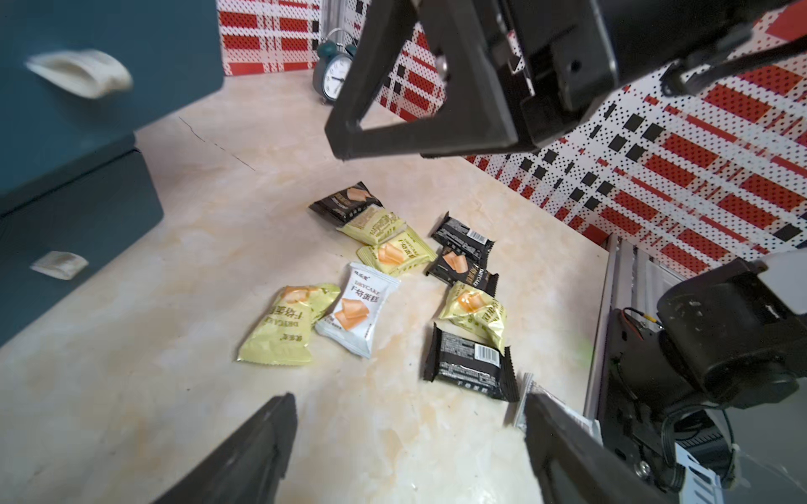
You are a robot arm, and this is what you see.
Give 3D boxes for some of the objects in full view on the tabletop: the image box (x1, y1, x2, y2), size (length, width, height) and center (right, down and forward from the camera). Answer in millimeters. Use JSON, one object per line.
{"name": "white snack packet", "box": [315, 262, 400, 358], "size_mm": [76, 52, 21], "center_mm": [-42, 51, 275]}

